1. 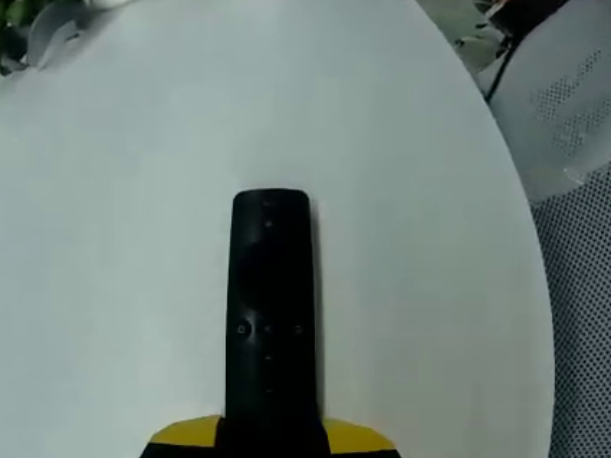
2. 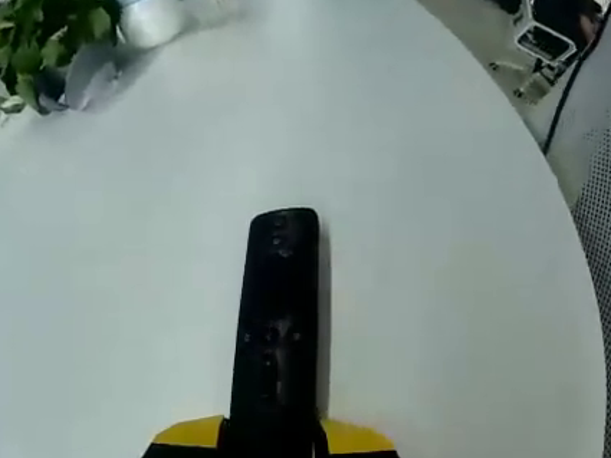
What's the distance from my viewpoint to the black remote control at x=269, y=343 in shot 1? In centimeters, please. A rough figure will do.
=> 11
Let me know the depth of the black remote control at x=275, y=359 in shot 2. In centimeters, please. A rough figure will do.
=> 11
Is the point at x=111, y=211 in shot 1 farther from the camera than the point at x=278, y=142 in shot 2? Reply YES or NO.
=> NO
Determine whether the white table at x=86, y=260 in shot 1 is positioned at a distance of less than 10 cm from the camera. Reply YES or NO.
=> NO
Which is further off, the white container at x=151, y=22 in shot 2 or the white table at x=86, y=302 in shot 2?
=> white container
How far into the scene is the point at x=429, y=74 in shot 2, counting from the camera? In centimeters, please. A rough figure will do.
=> 25
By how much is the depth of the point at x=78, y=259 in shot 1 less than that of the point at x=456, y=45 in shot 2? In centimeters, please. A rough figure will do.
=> 14
